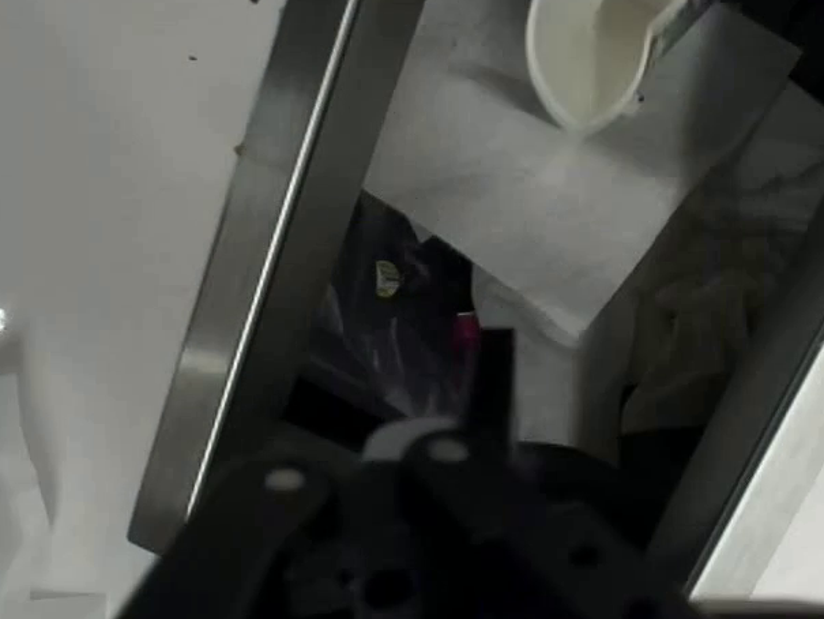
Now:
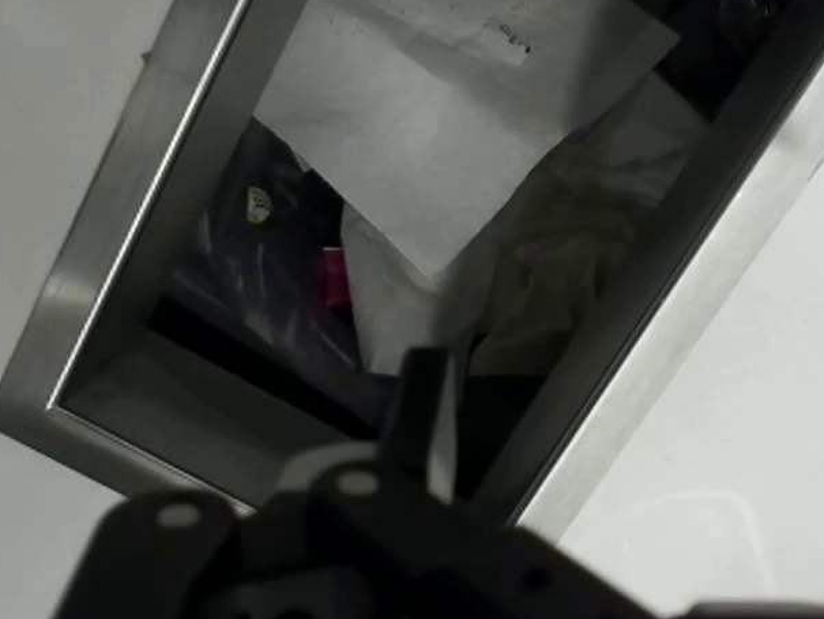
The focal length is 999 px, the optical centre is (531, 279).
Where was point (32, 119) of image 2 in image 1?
[137, 228]
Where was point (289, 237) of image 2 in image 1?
[423, 308]
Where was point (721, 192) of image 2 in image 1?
out of view
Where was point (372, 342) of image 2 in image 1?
[516, 408]
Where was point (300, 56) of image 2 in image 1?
[411, 123]
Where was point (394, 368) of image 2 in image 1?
[541, 433]
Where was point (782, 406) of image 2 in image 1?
out of view
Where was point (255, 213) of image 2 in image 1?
[384, 287]
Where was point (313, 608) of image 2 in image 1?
on the gripper
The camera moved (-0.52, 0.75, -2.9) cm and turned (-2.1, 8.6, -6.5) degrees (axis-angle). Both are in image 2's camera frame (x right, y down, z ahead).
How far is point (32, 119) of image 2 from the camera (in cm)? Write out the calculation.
Match in image 1: (137, 228)
Lens distortion: small
Without the rotation = (137, 228) rotated by (2.1, -8.6, 6.5) degrees = (-39, 129)
Parallax in x = -39 − 32 = -71 px
Pixels from centre = -39 − 531 = -570 px
Depth = (focal length × move right − pixels from centre × move ahead) / parallax = (999 × (-0.52) − (-570) × (-2.9)) / (-71) = (-519.48 − 1653) / (-71) = -2172.48 / (-71) = 30.6 cm
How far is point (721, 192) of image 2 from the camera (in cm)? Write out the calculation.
Match in image 1: out of view, so can't triangulate
Depth ≈ 31.2 cm
